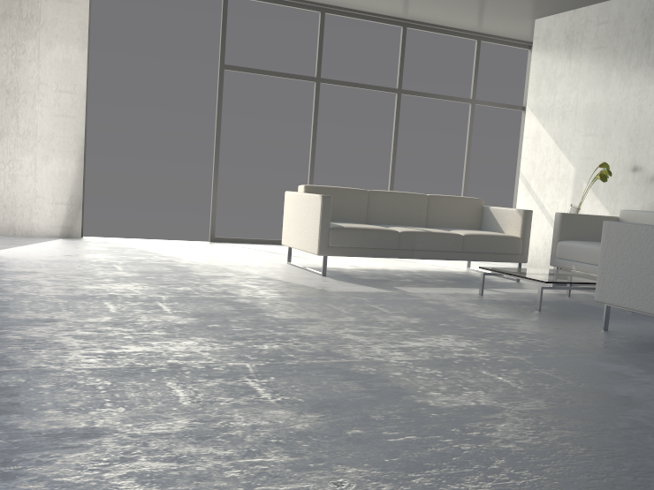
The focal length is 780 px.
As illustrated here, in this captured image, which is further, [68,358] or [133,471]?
[68,358]

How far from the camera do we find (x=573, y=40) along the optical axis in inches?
294

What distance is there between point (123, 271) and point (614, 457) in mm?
3807

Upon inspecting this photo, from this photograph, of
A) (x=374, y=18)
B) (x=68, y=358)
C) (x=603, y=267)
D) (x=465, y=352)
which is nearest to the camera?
(x=68, y=358)

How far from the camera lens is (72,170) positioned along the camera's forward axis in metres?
7.28

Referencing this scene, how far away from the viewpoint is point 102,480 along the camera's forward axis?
1.68 meters

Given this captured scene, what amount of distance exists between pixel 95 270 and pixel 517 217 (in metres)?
3.37

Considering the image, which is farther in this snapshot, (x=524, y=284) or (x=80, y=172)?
(x=80, y=172)

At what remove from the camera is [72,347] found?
9.57ft

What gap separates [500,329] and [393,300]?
3.03 feet

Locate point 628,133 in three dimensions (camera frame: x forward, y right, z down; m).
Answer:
(6.73, 2.61, -0.96)

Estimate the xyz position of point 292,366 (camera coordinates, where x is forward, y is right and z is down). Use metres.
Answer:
(2.85, -0.12, 0.45)

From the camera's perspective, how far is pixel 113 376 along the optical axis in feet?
8.35

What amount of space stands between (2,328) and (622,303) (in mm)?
2929

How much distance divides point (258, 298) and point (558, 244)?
291cm

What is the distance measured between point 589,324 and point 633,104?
309 centimetres

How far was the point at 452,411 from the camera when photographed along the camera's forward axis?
239 centimetres

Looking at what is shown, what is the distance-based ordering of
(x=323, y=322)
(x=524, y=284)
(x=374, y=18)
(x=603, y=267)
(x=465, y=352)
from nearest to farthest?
(x=465, y=352)
(x=323, y=322)
(x=603, y=267)
(x=524, y=284)
(x=374, y=18)

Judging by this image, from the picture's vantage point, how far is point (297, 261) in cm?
667

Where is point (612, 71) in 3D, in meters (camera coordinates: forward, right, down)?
(6.95, 2.54, -1.54)

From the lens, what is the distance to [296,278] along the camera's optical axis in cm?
550

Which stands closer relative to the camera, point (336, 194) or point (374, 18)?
point (336, 194)

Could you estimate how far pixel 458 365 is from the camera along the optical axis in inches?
120
